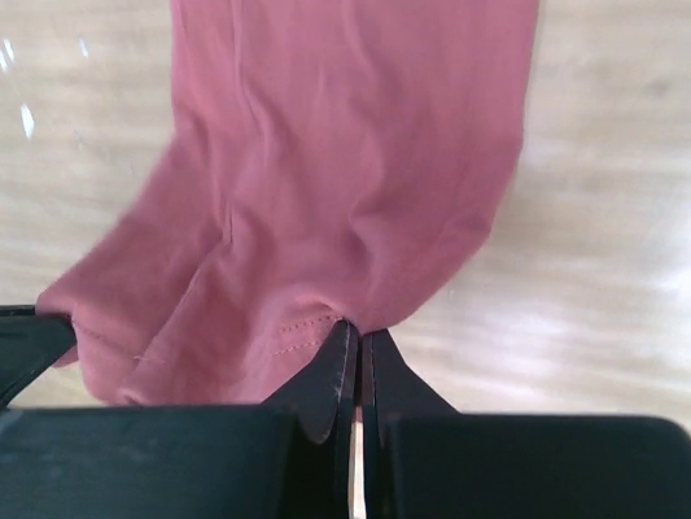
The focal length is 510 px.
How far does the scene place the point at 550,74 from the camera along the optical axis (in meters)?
0.216

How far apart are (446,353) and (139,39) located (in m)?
0.248

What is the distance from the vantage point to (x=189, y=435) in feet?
0.112

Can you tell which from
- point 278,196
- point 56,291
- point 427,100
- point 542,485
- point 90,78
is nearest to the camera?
point 542,485

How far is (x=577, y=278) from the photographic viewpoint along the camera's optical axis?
225mm

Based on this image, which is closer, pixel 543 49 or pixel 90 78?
pixel 543 49

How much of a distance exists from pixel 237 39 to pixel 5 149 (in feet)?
0.714

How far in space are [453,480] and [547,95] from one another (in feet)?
0.723

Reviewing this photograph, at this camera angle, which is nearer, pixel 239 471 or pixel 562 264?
pixel 239 471

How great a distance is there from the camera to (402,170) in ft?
0.747

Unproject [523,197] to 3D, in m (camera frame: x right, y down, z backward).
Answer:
(0.081, -0.028, -0.229)

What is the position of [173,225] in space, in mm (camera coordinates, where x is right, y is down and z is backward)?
(-82, -16, -248)

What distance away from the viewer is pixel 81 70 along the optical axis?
1.058 ft

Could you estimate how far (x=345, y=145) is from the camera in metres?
0.234

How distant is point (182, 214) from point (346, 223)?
0.082 metres

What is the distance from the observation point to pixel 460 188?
0.230 m

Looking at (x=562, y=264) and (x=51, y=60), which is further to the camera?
(x=51, y=60)

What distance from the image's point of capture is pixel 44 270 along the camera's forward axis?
37.0 cm

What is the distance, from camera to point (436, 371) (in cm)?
26.2

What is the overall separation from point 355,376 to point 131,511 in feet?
0.238

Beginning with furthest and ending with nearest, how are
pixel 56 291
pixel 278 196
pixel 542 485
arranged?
pixel 278 196 > pixel 56 291 > pixel 542 485

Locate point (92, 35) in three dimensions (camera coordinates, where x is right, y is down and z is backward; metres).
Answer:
(-0.152, -0.134, -0.314)

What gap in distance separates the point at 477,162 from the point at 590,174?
0.049m
